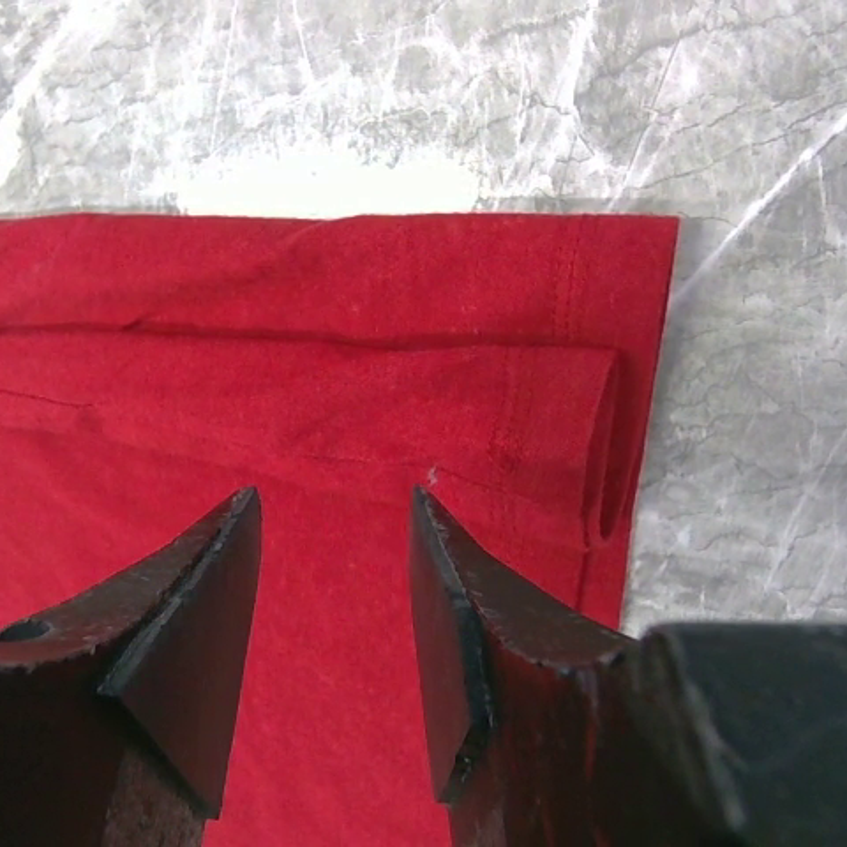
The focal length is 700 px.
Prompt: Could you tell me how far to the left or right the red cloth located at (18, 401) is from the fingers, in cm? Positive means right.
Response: -12.0

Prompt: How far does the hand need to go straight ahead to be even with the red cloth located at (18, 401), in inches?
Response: 3.4

